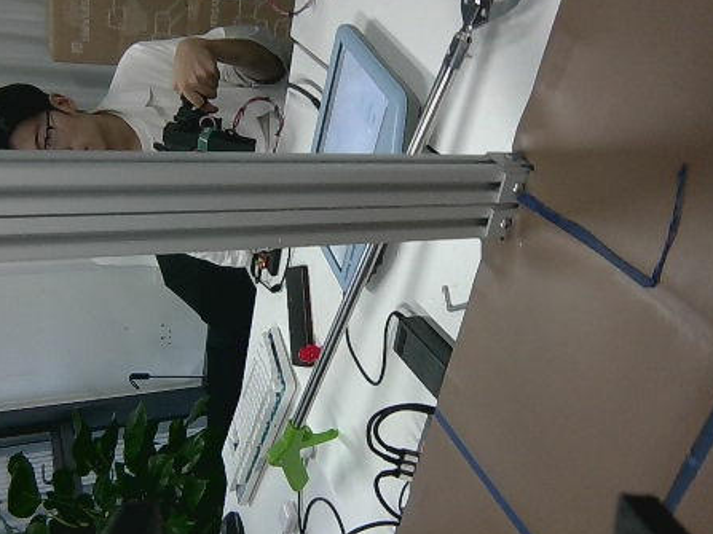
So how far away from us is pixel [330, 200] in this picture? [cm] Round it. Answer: 50 cm
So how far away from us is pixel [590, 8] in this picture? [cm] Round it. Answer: 51 cm
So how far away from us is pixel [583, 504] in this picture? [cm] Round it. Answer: 55 cm
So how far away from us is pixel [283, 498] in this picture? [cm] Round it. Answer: 133 cm
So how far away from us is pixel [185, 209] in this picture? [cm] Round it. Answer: 46 cm
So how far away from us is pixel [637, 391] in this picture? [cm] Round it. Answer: 50 cm
